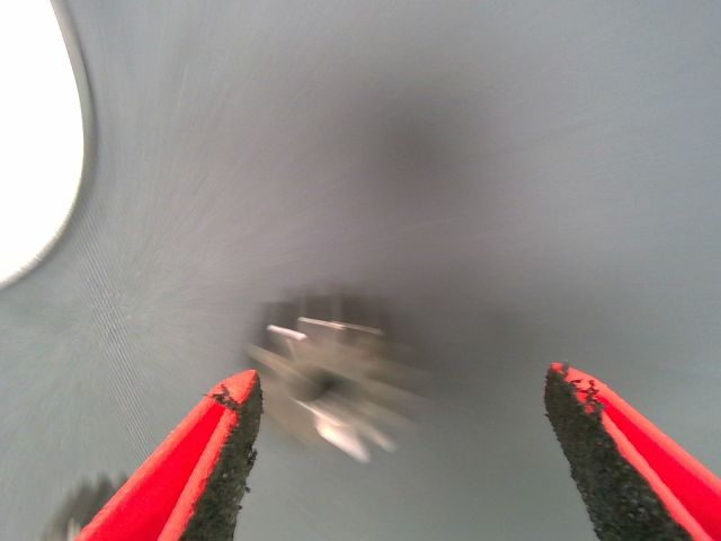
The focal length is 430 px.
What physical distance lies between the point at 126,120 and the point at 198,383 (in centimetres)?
10.6

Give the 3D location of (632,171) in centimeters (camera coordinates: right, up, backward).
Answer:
(9.2, 3.2, -14.9)

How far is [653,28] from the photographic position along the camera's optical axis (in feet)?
0.423

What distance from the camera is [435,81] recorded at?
134 millimetres

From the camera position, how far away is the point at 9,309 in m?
0.159

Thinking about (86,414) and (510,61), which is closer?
(510,61)

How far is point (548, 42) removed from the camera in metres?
0.131

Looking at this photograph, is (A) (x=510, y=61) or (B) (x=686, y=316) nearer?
(A) (x=510, y=61)

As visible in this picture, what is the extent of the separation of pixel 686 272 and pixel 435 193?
100 millimetres

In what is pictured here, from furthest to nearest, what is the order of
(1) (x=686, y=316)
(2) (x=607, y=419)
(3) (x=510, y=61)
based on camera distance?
(1) (x=686, y=316) → (3) (x=510, y=61) → (2) (x=607, y=419)

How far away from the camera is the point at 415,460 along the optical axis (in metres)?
0.197

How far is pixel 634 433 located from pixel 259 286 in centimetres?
12.5

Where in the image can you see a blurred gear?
(327, 378)

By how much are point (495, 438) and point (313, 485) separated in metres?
0.090

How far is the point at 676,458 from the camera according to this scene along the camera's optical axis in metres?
0.063

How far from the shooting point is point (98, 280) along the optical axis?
15.5cm

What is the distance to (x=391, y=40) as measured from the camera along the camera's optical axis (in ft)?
0.427

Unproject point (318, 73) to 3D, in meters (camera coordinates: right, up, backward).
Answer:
(-0.015, 0.059, -0.134)
